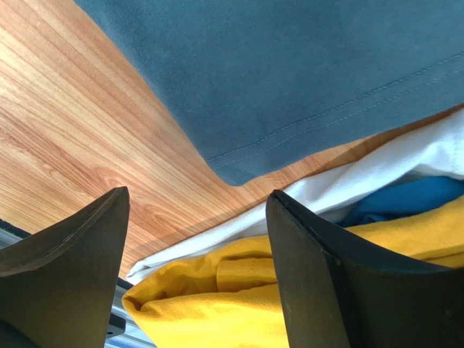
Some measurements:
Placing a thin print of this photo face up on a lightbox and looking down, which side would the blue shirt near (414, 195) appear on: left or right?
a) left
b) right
b

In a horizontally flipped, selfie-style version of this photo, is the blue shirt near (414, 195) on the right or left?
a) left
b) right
a

